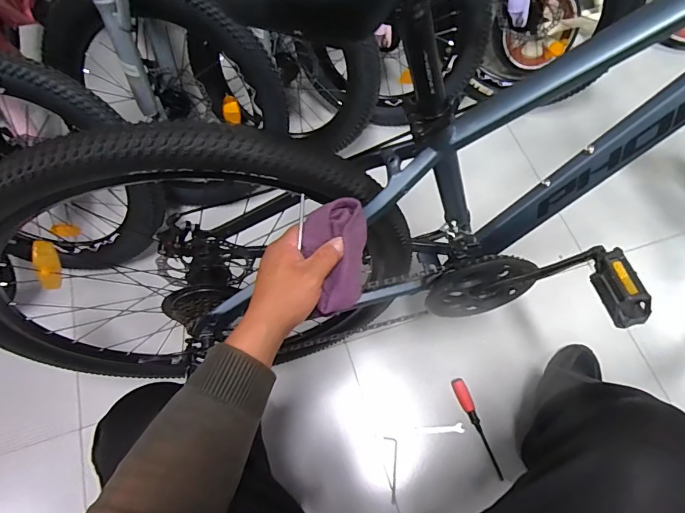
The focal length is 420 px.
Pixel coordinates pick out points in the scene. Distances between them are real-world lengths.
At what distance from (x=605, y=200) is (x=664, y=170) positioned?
0.506 feet

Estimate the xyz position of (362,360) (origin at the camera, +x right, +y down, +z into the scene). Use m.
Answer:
(0.042, 0.222, 0.910)

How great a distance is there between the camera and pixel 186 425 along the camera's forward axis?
0.386 meters

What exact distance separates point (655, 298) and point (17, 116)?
52.11 inches

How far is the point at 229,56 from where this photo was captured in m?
0.760

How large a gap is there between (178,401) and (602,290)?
0.562m

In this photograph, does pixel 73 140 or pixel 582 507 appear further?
pixel 582 507

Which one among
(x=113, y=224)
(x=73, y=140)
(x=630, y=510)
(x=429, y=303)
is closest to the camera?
(x=73, y=140)

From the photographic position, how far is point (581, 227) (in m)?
1.082

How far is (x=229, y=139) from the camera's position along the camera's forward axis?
1.279ft

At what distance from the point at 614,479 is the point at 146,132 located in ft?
1.808

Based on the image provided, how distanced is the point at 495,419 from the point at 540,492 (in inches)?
16.58

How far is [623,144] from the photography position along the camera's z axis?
521 millimetres

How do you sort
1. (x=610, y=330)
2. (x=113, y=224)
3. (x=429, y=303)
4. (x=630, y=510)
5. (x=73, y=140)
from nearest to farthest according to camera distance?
(x=73, y=140)
(x=630, y=510)
(x=429, y=303)
(x=610, y=330)
(x=113, y=224)

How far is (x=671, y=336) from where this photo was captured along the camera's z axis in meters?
0.965

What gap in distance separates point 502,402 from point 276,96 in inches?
30.21

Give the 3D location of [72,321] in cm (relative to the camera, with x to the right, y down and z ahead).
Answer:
(-46.3, 11.2, 72.5)

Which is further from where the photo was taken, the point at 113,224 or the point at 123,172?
the point at 113,224

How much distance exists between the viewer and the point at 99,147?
34.6 centimetres

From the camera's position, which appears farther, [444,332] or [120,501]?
[444,332]

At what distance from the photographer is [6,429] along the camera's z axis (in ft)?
3.281

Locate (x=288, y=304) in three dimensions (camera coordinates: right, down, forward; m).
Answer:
(-0.053, 0.048, 0.417)

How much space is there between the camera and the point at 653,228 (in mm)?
1032
